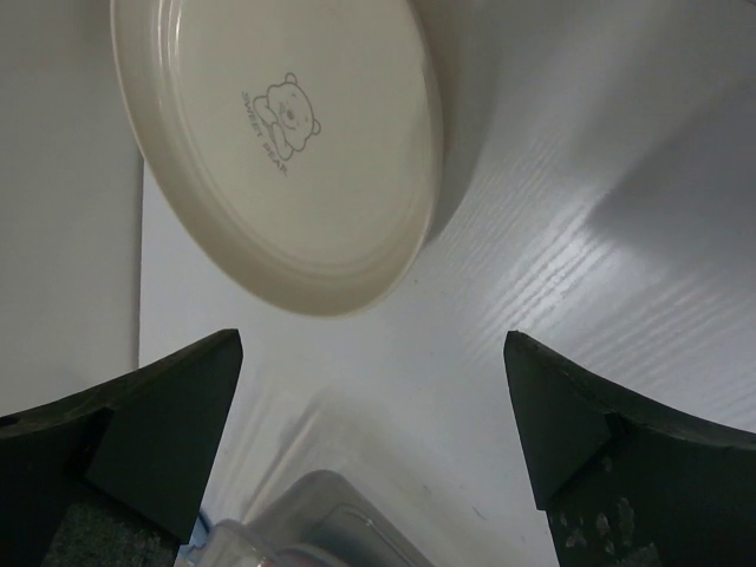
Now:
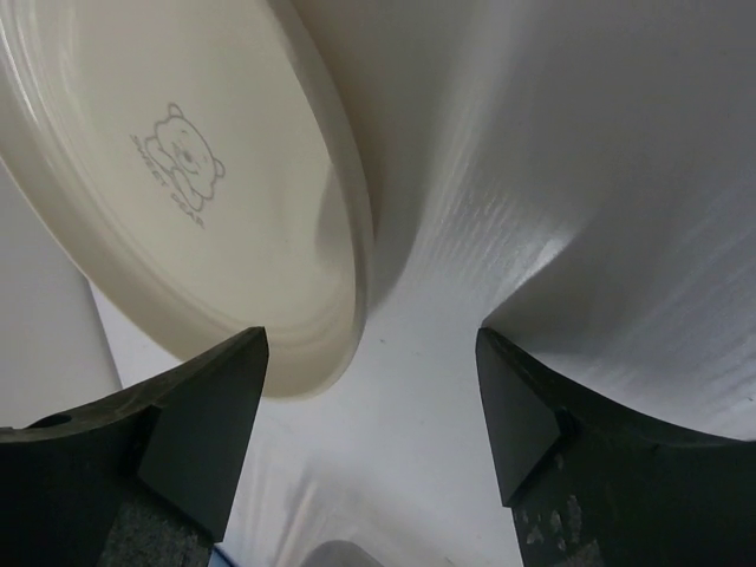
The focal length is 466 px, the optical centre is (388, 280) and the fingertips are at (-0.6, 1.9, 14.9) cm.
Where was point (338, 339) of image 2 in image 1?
[386, 271]
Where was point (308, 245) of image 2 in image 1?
[378, 195]
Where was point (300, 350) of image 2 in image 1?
[342, 283]
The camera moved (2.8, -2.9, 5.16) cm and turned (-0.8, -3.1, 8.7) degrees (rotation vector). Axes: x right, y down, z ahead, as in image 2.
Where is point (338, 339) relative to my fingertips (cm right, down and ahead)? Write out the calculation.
In image 1: (386, 271)
Lens distortion: small
With the camera's turn undone = (386, 271) rotated by (0.8, 3.1, -8.7) degrees = (409, 263)
Shift in y = 263 - 339 = -76 px
Pixels from centre = 263 - 280 = -17 px
Depth = (focal length × move down - pixels from centre × move ahead) / shift = (466 × (-2.9) - (-17) × 5.16) / (-76) = (-1351.4 - (-87.72)) / (-76) = -1263.68 / (-76) = 16.6 cm
Right of the camera = (x - centre x) × depth / focal length = (338 - 388) × 16.6 / 466 = -1.8 cm
Down from the camera = (y - centre y) × depth / focal length = (339 - 280) × 16.6 / 466 = 2.1 cm
From the fingertips = (right, down, depth) - fingertips = (-1.8, 2.1, 16.6) - (-0.6, 1.9, 14.9) = (-1.2, 0.2, 1.7) cm
If I closed now, would that point be between the fingertips? maybe
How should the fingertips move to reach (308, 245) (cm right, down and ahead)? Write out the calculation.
In image 1: (378, 195)
Lens distortion: small
With the camera's turn undone = (378, 195) rotated by (0.8, 3.1, -8.7) degrees = (390, 189)
Shift in x = 390 - 308 = 82 px
Pixels from centre = 390 - 388 = 2 px
Depth = (focal length × move right - pixels from centre × move ahead) / shift = (466 × 2.8 - 2 × 5.16) / 82 = (1304.8 - 10.32) / 82 = 1294.48 / 82 = 15.8 cm
Right of the camera = (x - centre x) × depth / focal length = (308 - 388) × 15.8 / 466 = -2.7 cm
Down from the camera = (y - centre y) × depth / focal length = (245 - 280) × 15.8 / 466 = -1.2 cm
From the fingertips = (right, down, depth) - fingertips = (-2.7, -1.2, 15.8) - (-0.6, 1.9, 14.9) = (-2.1, -3.1, 0.9) cm
If I closed now, would that point be between the fingertips? no
